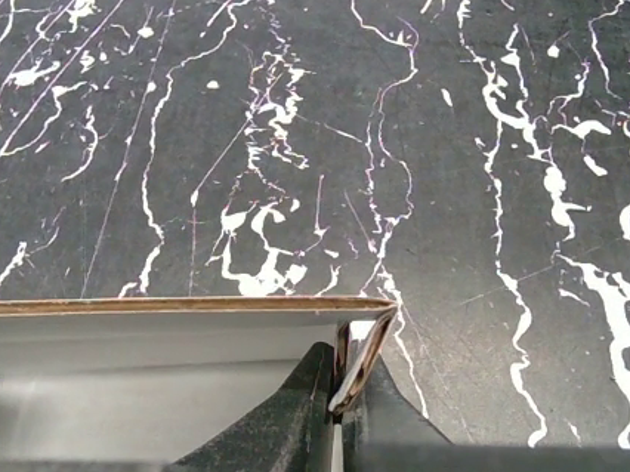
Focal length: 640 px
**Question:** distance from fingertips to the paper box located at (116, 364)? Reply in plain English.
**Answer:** The distance from the fingertips to the paper box located at (116, 364) is 90 millimetres.

